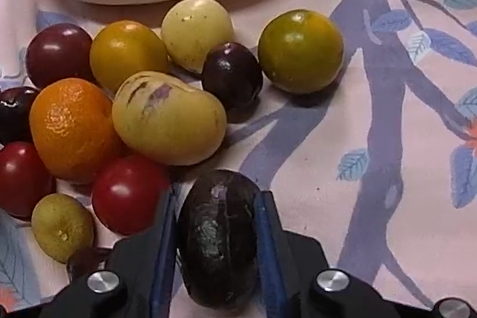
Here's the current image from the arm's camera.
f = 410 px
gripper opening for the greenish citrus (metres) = 0.038
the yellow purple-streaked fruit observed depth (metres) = 0.141
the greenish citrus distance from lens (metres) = 0.167
